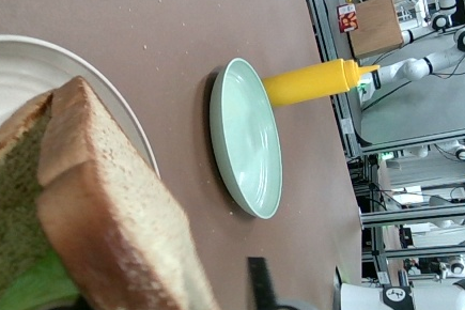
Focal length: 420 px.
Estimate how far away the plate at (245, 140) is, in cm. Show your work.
Real span ~ 19.4 cm
Edge pixels: (229, 63), (260, 217)
Span in pixels = sqrt((260 - 229)**2 + (217 - 63)**2) = 157 px
Distance = focal length * real span / span in pixels = 420 * 19.4 / 157 = 51.9 cm
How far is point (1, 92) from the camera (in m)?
0.224
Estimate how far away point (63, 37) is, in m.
0.282
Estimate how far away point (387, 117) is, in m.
2.542
